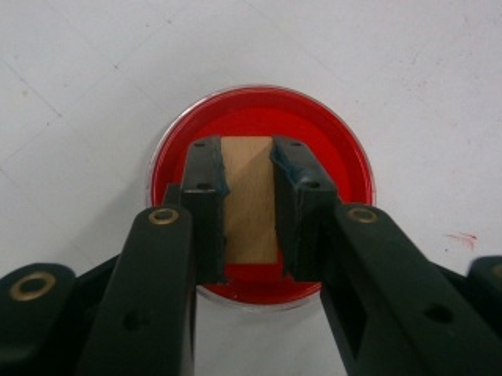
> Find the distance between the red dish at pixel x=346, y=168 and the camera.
4.9 inches.
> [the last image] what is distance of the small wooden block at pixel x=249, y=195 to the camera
3.8 inches.
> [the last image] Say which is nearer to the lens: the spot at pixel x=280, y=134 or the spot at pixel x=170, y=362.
The spot at pixel x=170, y=362.
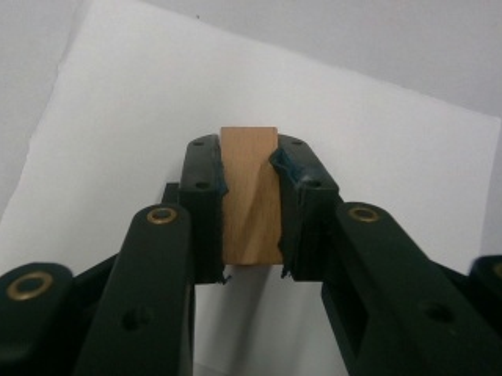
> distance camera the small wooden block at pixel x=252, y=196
3.8 inches.
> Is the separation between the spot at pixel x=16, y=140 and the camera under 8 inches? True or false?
True.
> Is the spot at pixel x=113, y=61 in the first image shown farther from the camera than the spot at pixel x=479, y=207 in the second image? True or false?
True.
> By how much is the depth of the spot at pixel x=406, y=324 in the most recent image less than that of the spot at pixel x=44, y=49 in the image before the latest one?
3.2 inches.
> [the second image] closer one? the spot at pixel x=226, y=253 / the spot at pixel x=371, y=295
The spot at pixel x=371, y=295.
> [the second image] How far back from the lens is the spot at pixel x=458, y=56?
5.0 inches.
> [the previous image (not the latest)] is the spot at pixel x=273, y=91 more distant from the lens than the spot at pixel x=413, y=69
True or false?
False.
